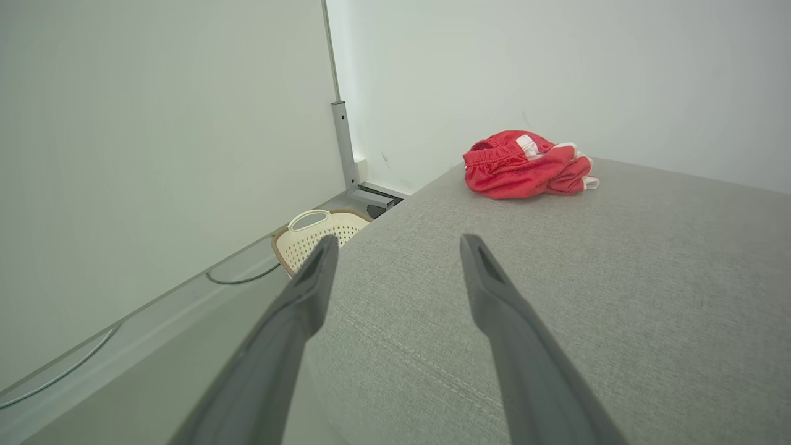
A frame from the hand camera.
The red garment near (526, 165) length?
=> 14.9 cm
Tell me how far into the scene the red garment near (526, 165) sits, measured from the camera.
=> 36.0 cm
